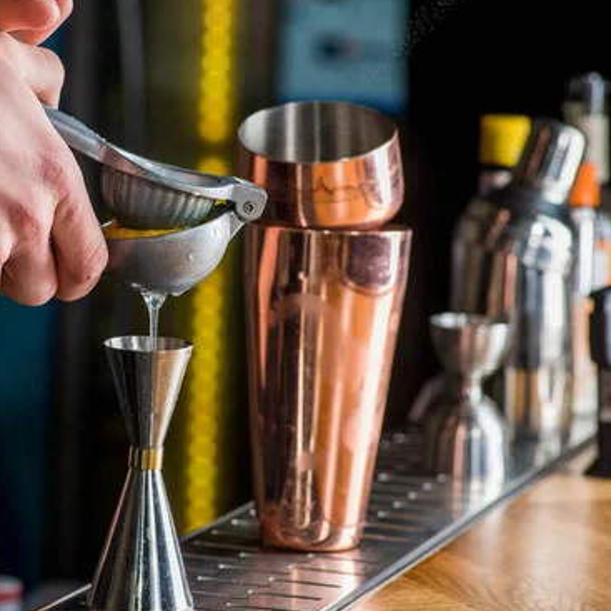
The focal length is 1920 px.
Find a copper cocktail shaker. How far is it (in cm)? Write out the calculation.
Location: (322, 313)
Endpoints: (315, 550), (328, 104)
Apparent size = sqrt((328 - 315)^2 + (550 - 104)^2) = 446 px
True size ≈ 23.6 cm
Depth = focal length * true size / apparent size = 1920 * 23.6 / 446 = 101.6 cm
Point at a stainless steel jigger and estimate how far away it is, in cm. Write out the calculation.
Location: (466, 400)
Endpoints: (466, 313), (466, 478)
Apparent size = 478 - 313 = 165 px
True size ≈ 10.3 cm
Depth = focal length * true size / apparent size = 1920 * 10.3 / 165 = 119.9 cm
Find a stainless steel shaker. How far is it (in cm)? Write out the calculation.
Location: (526, 275)
Endpoints: (526, 435), (536, 122)
Apparent size = sqrt((536 - 526)^2 + (435 - 122)^2) = 313 px
True size ≈ 21.4 cm
Depth = focal length * true size / apparent size = 1920 * 21.4 / 313 = 131.3 cm
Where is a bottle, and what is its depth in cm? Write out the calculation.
Location: (583, 290)
Endpoints: (583, 163), (583, 417)
Apparent size = 417 - 163 = 254 px
True size ≈ 18.3 cm
Depth = focal length * true size / apparent size = 1920 * 18.3 / 254 = 138.3 cm
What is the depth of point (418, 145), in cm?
161.6
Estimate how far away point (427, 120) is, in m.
1.611
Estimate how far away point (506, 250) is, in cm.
130.7
